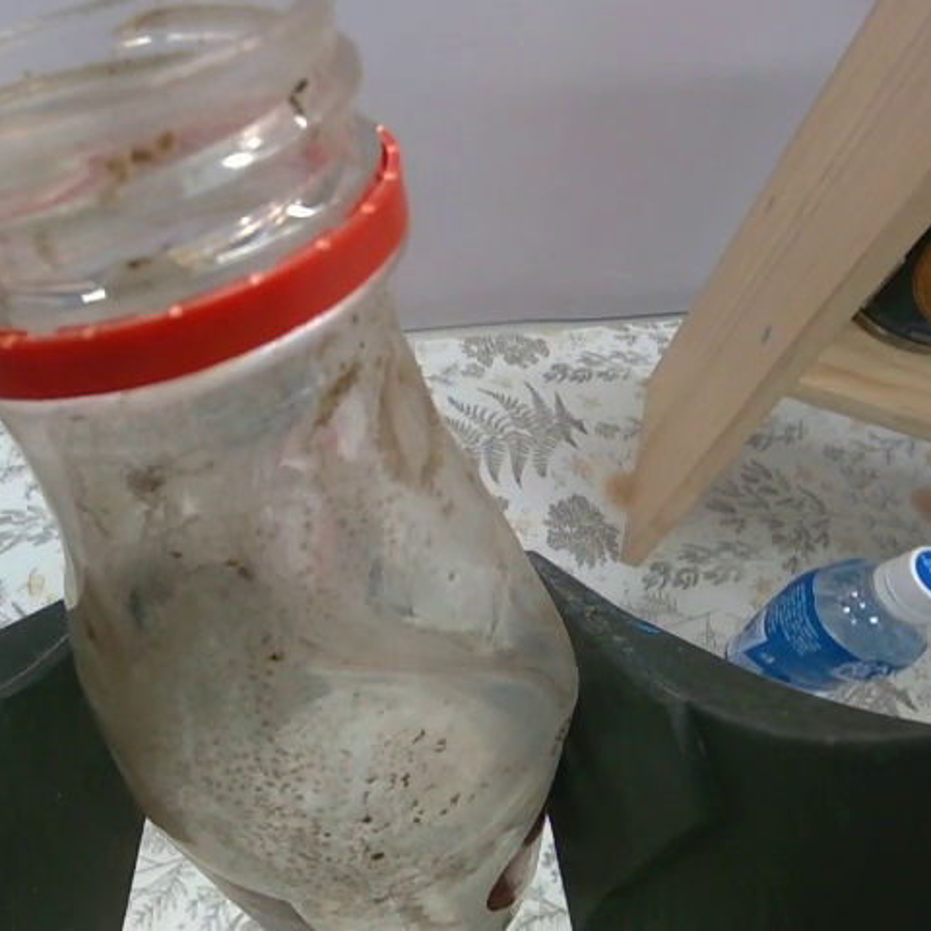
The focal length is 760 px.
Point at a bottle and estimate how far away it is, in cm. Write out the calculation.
Position in the image: (848, 621)
Edges: (834, 565), (865, 680)
Span in pixels = sqrt((865 - 834)^2 + (680 - 565)^2) = 119 px
Actual span ≈ 5.7 cm
Distance from the camera = focal length * actual span / span in pixels = 760 * 5.7 / 119 = 36.4 cm
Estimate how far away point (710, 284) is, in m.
0.563
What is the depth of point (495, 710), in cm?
8.7
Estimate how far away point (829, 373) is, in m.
0.396
